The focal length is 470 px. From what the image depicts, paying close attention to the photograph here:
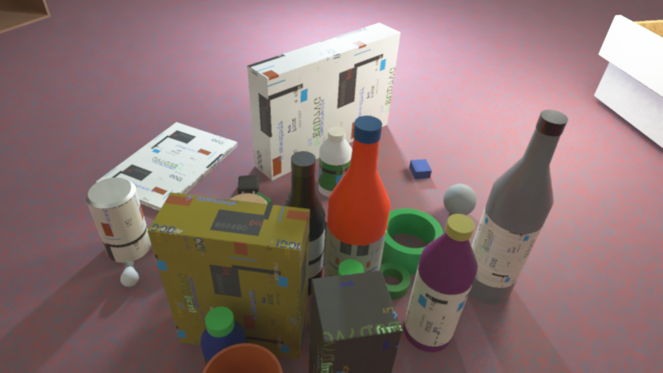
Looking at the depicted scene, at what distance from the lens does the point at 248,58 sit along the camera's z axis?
1.277 metres

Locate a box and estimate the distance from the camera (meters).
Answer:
(319,93), 0.855 meters

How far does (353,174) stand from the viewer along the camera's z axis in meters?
0.539

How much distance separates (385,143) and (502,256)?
428 millimetres

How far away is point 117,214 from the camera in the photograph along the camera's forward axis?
0.662 metres

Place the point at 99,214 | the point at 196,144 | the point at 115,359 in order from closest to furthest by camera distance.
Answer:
the point at 115,359, the point at 99,214, the point at 196,144

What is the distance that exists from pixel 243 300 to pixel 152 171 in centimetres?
43.5

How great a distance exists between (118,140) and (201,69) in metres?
0.339

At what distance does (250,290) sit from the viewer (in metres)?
0.536

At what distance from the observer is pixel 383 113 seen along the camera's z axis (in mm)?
1026

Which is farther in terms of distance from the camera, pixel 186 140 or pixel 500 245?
pixel 186 140

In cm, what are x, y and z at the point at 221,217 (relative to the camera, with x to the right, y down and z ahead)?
(-11.9, 3.4, 51.2)

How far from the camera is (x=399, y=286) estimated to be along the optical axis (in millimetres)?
695

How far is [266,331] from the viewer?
587mm

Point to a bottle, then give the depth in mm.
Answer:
(441, 286), 549 mm

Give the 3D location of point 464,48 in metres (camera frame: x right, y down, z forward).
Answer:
(0.389, -0.404, 1.388)

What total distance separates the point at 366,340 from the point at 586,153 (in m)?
0.798

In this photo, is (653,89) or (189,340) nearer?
(189,340)

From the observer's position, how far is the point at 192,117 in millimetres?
1045
